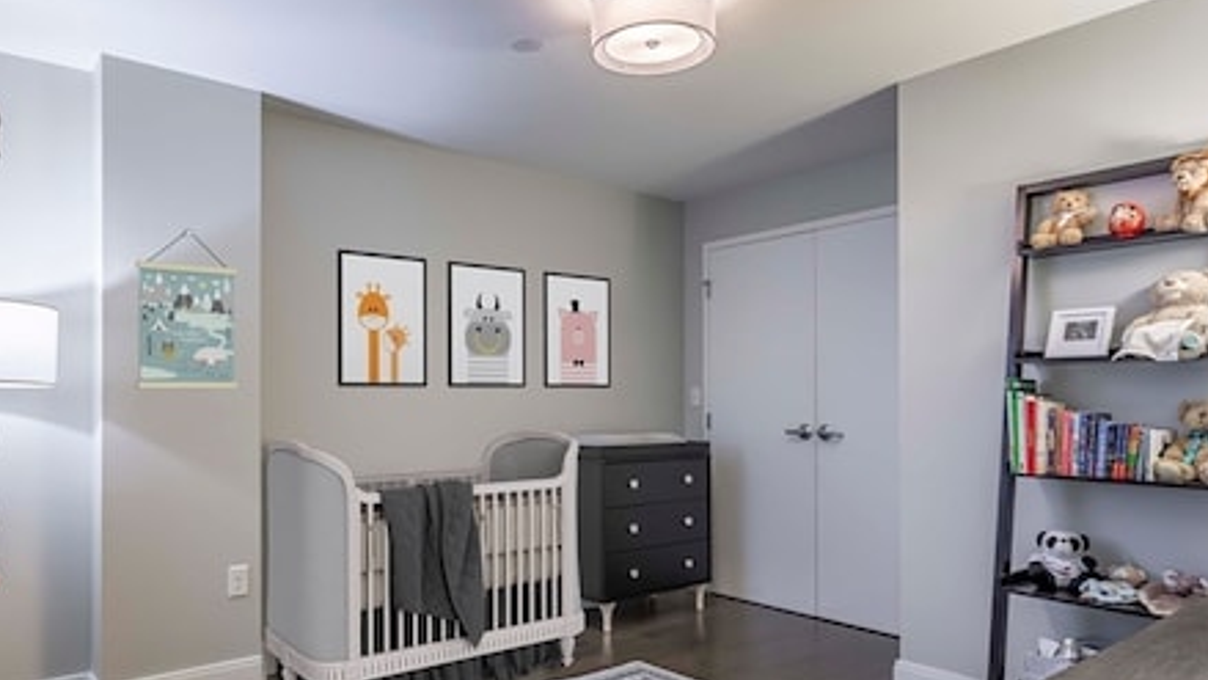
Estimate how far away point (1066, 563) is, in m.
2.470
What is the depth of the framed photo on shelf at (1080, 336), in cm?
240.6
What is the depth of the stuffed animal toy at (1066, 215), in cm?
247.5
